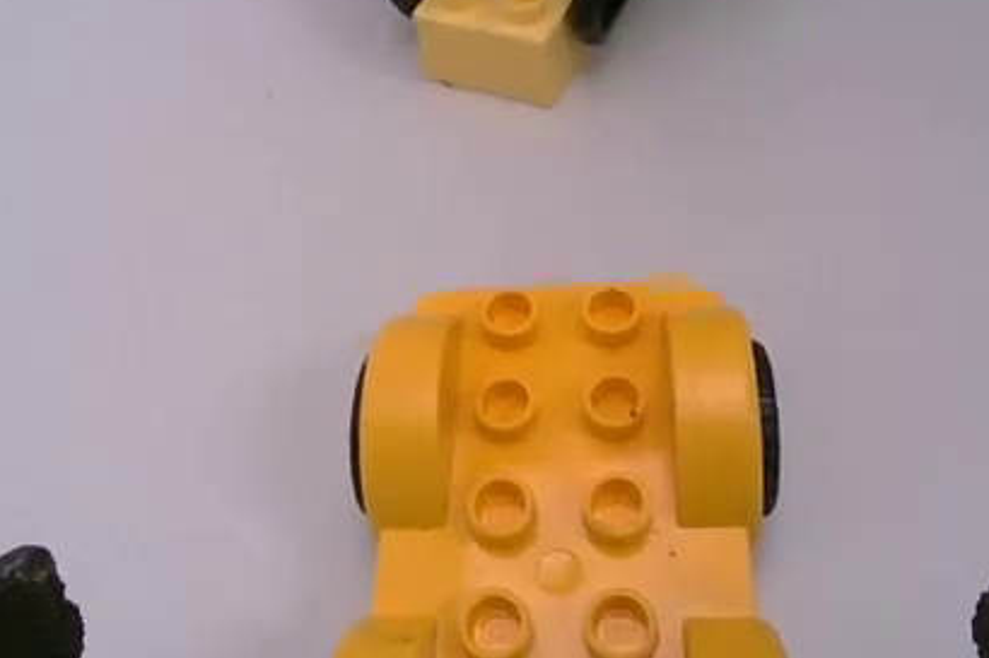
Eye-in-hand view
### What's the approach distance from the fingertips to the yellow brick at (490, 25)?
Roughly 13.1 centimeters ahead of the tips.

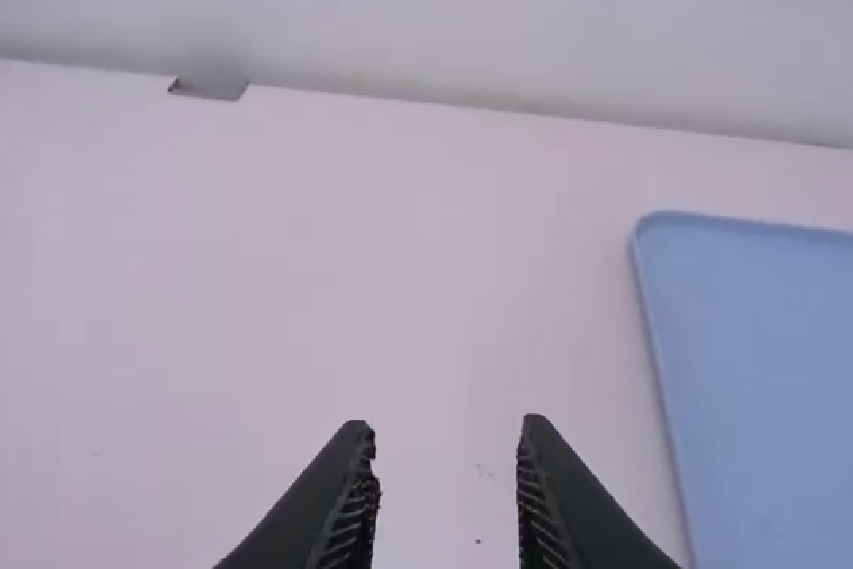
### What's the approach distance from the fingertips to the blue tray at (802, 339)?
Roughly 24.6 centimeters ahead of the tips.

